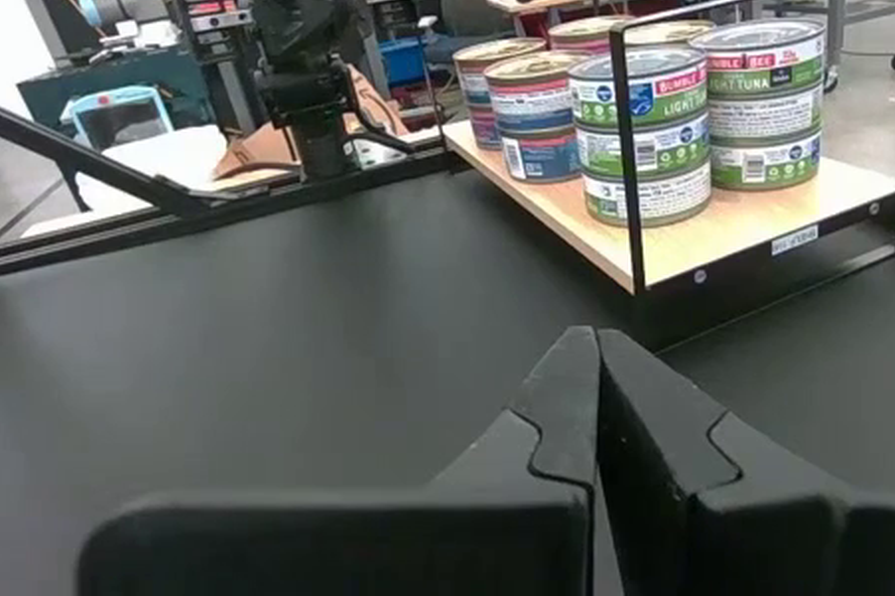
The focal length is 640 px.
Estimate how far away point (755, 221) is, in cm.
38.6
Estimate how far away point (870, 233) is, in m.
0.432
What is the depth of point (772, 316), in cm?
37.4
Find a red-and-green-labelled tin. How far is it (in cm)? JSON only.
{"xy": [765, 52], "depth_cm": 38.2}
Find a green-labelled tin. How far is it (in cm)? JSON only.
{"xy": [753, 167], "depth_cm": 40.9}
